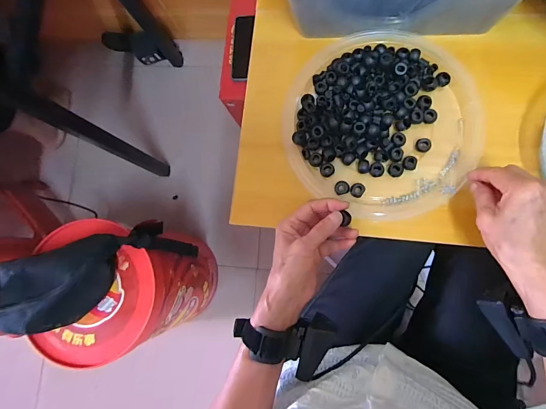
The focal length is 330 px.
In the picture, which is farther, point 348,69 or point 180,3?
point 180,3

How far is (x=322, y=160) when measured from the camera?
399mm

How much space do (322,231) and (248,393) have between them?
180 mm

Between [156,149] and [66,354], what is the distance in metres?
0.590

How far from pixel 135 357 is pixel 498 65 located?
3.798 feet

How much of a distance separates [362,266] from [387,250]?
1.54 inches

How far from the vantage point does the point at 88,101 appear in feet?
3.348

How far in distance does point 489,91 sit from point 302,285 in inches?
13.21

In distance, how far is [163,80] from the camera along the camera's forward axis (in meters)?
1.037

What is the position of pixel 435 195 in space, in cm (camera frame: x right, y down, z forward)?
(19.5, -1.0, 37.9)

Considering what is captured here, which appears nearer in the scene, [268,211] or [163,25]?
[268,211]

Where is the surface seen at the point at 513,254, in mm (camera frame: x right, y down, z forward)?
(217, 45, 282)

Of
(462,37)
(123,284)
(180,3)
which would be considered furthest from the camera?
(180,3)

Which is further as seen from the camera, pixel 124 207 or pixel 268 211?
pixel 124 207

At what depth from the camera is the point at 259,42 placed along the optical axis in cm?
44.9

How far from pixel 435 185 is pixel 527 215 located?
11.1cm

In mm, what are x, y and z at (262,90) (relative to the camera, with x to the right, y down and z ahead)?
(-13, -148, 429)

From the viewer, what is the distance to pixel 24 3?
1.846 feet

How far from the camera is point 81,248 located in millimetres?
532

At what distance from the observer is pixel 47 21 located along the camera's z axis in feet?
2.916

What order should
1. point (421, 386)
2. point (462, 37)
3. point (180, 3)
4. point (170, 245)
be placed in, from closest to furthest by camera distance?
1. point (421, 386)
2. point (462, 37)
3. point (170, 245)
4. point (180, 3)

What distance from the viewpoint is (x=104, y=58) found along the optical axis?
41.89 inches

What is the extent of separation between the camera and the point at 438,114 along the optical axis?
0.397m
